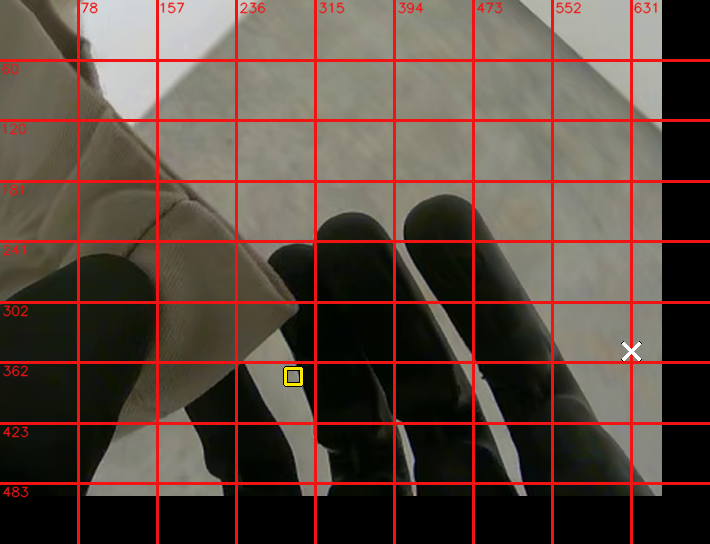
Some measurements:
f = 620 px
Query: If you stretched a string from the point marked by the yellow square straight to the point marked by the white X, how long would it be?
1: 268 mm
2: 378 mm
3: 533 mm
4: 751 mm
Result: 2
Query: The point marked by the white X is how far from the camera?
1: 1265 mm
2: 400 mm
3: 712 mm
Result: 3
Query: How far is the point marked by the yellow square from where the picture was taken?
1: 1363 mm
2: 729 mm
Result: 2
